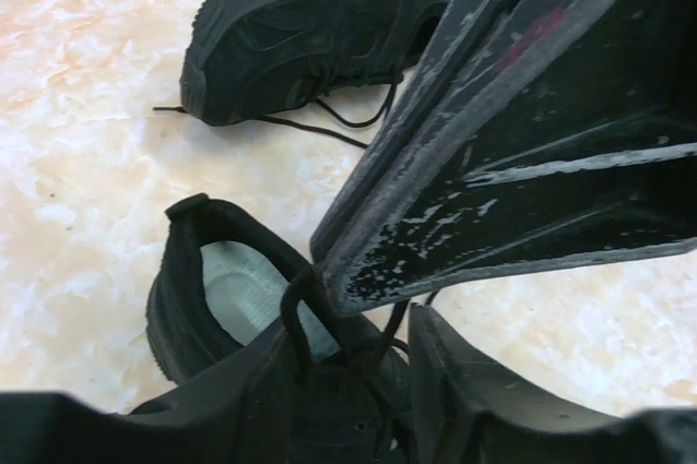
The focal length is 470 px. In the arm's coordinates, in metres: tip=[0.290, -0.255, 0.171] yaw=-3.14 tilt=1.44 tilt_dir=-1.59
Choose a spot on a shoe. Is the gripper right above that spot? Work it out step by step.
Shoe: at (281, 48)
Going straight down, the gripper lands at: (358, 318)
Error right in the image ≈ -0.042 m
Error up in the image ≈ 0.216 m
Image right, in the arm's axes = (cos(yaw), sin(yaw)) = (cos(-3.14), sin(-3.14)) = (-1.000, -0.002)
Image up, in the arm's axes = (-sin(yaw), cos(yaw)) = (0.002, -1.000)
Move = error right × image right + error up × image up = -0.042 × (-1.000, -0.002) + 0.216 × (0.002, -1.000) = (0.042, -0.216) m
New position = tip + move = (0.290, -0.255) + (0.042, -0.216) = (0.332, -0.471) m
Distance to move = √(0.042² + (-0.216)²) = 0.220 m
Lined up (within 0.02 m)? 0.220 ≥ 0.02, so no
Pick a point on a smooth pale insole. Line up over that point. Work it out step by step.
Smooth pale insole: at (246, 284)
Going straight down, the gripper lands at: (358, 318)
Error right in the image ≈ -0.045 m
Error up in the image ≈ 0.060 m
Image right, in the arm's axes = (cos(yaw), sin(yaw)) = (cos(-3.14), sin(-3.14)) = (-1.000, -0.002)
Image up, in the arm's axes = (-sin(yaw), cos(yaw)) = (0.002, -1.000)
Move = error right × image right + error up × image up = -0.045 × (-1.000, -0.002) + 0.060 × (0.002, -1.000) = (0.045, -0.060) m
New position = tip + move = (0.290, -0.255) + (0.045, -0.060) = (0.335, -0.315) m
Distance to move = √(0.045² + (-0.060)²) = 0.075 m
Already lined up (within 0.02 m)? 0.075 ≥ 0.02, so no
